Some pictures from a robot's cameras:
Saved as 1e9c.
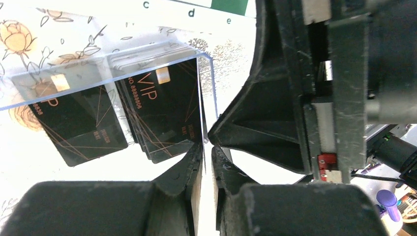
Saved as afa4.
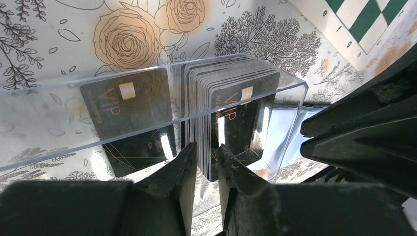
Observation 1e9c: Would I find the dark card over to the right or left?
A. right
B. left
B. left
